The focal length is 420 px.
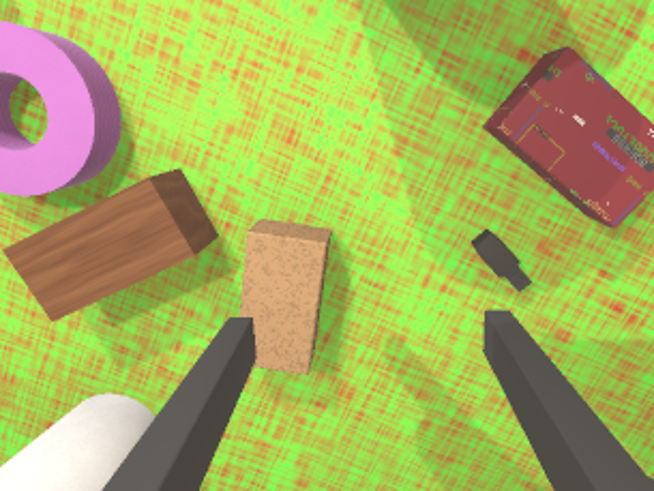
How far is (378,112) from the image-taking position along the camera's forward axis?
18.3 cm

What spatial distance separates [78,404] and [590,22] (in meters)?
0.32

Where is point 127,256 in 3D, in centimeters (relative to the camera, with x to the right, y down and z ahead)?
(-8.3, 0.3, 18.6)

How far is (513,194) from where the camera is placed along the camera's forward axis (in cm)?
18.8

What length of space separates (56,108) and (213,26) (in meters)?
0.07

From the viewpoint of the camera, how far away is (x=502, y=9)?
0.537 feet

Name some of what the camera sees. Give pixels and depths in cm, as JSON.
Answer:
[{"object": "box", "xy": [284, 292], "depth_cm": 18.9}, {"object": "block", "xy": [112, 243], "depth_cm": 18.5}, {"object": "plug", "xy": [500, 260], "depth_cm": 18.8}]

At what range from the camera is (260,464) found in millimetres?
250

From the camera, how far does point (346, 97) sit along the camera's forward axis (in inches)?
7.19

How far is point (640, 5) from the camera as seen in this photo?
157 millimetres

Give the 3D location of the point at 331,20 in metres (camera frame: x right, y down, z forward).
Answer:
(0.003, -0.098, 0.173)

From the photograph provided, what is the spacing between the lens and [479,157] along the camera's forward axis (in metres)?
0.18

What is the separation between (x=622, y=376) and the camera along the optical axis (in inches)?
8.29
